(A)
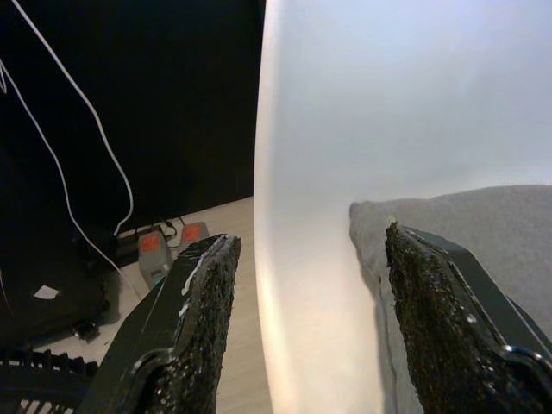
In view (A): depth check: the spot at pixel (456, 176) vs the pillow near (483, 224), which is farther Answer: The more distant is the spot at pixel (456, 176).
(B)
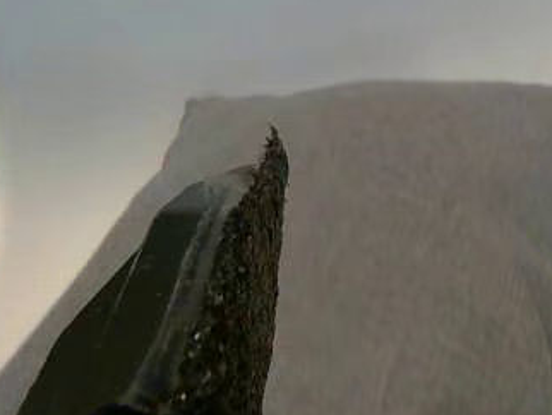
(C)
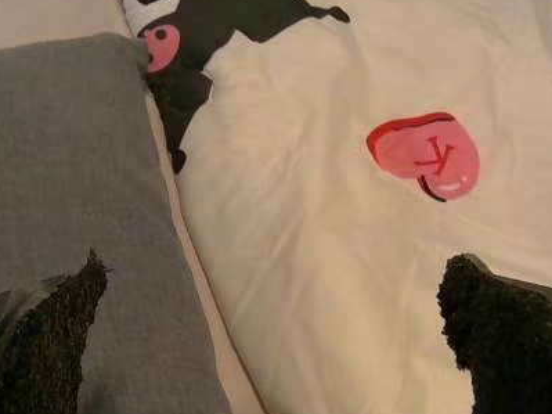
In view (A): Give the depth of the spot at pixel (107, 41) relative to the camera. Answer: It's 847 millimeters away.
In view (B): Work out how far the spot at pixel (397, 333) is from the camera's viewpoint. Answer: It's about 247 millimeters away.
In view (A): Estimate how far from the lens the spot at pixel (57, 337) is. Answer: Somewhere near 863 millimeters.
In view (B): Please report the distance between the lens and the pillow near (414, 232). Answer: 275 millimeters from the camera.
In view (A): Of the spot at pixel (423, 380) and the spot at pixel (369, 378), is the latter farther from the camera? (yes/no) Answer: yes
